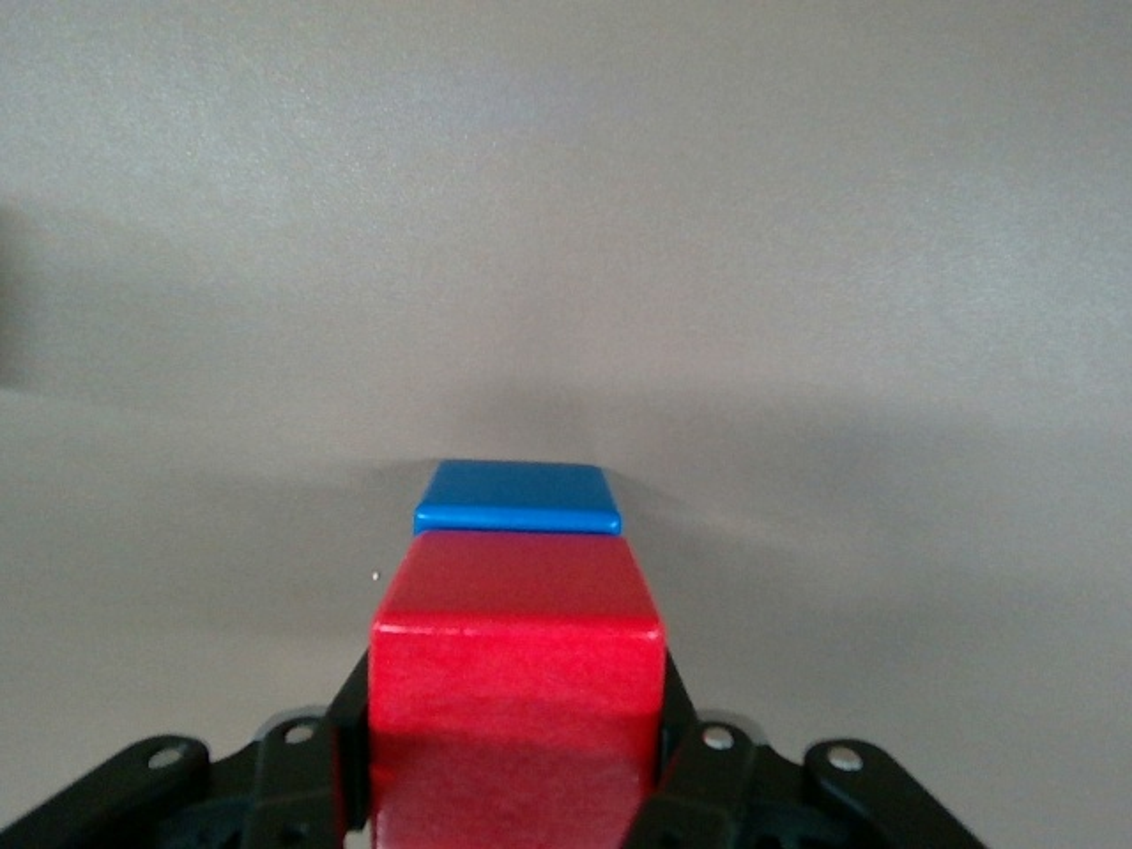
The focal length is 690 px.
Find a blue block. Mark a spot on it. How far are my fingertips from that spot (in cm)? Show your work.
Where the fingertips would meet: at (525, 676), depth: about 16.4 cm
Blue block: at (519, 499), depth: about 17.1 cm
Ahead = object depth - fingertip depth = 17.1 - 16.4 = 0.7 cm
Right of the fingertips: about -0.2 cm
Down from the fingertips: about -4.2 cm
Distance = sqrt(ahead^2 + right^2 + down^2) = sqrt(0.7^2 + (-0.2)^2 + (-4.2)^2) = 4.3 cm
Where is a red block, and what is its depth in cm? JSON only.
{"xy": [519, 683], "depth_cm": 11.9}
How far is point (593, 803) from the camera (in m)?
0.12
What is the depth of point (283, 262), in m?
0.19
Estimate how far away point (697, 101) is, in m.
0.19
